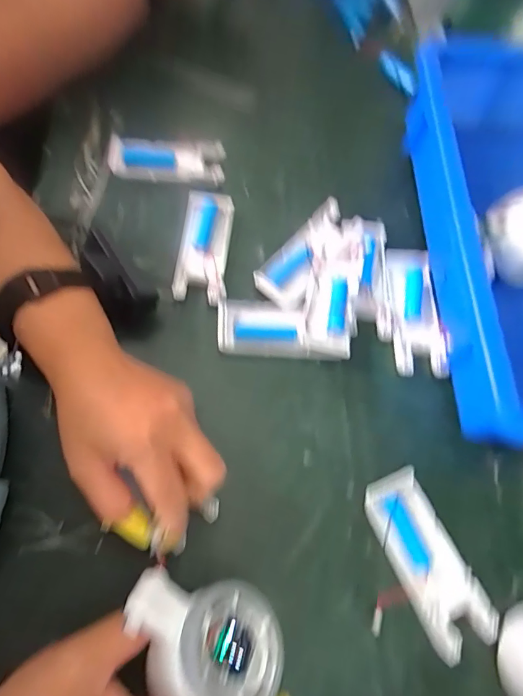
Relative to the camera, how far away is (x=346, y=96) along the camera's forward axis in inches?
20.59

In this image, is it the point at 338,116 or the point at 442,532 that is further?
the point at 338,116

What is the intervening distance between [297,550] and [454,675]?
11.9 centimetres

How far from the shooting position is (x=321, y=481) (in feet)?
1.050

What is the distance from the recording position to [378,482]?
0.315 metres

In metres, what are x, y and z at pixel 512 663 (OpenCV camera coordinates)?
(0.152, 0.194, 0.273)

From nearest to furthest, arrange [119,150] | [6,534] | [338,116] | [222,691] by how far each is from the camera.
[222,691], [6,534], [119,150], [338,116]

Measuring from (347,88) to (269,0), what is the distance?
16.4cm

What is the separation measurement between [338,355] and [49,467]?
233mm

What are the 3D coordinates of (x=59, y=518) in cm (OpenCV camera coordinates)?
(-14.1, 11.9, 28.3)

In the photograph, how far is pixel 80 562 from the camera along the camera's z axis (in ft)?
0.893

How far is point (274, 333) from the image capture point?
351 millimetres

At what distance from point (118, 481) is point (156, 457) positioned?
0.103 ft

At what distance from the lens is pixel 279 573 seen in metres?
0.292

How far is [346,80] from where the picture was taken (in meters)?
0.518

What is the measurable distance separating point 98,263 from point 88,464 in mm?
149

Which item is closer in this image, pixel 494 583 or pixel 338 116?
pixel 494 583

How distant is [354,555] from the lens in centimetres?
30.0

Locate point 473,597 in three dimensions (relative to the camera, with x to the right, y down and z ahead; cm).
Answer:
(13.8, 16.5, 29.1)

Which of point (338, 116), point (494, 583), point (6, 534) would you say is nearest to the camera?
point (6, 534)

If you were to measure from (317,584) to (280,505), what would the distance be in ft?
0.182

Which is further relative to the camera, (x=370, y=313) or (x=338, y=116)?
(x=338, y=116)

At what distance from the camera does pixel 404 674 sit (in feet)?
0.902
